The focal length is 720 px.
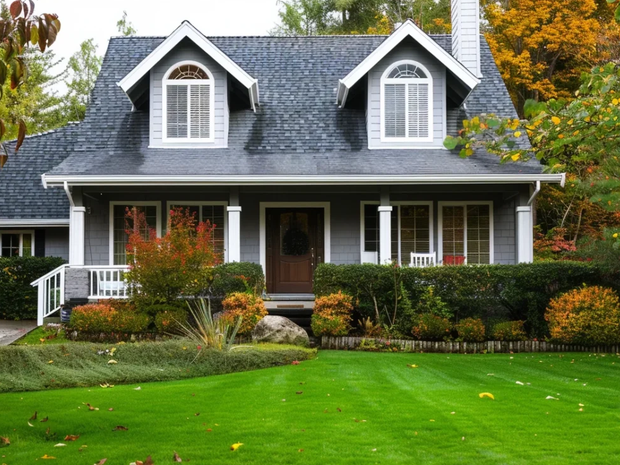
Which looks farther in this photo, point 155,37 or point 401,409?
point 155,37

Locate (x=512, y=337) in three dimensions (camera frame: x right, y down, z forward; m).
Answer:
(3.74, 1.95, 13.31)

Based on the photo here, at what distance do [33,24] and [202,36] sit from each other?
11.9 metres

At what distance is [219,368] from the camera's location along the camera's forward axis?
10.3m

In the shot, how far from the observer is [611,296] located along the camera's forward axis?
13026 millimetres

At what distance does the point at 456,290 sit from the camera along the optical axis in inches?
536

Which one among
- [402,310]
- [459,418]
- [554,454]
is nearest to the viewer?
[554,454]

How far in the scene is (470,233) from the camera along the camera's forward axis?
669 inches

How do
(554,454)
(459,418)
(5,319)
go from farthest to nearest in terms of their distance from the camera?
(5,319) → (459,418) → (554,454)

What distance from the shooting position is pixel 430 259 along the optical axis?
15638 millimetres

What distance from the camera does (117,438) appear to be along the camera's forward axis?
19.6ft

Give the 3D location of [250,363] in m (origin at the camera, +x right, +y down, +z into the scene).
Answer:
(-0.87, 1.92, 10.55)

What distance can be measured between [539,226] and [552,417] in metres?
17.2

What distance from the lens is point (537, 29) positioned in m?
25.6

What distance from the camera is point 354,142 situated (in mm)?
16928

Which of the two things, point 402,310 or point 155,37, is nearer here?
point 402,310

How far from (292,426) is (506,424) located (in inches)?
75.4

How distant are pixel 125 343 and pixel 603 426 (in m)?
7.82

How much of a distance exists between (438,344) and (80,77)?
76.9 ft

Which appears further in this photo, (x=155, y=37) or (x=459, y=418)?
(x=155, y=37)

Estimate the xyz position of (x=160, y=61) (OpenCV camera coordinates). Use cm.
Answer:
(-349, -399, 1678)

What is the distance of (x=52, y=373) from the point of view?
9.40 m

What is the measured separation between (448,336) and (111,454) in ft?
29.6
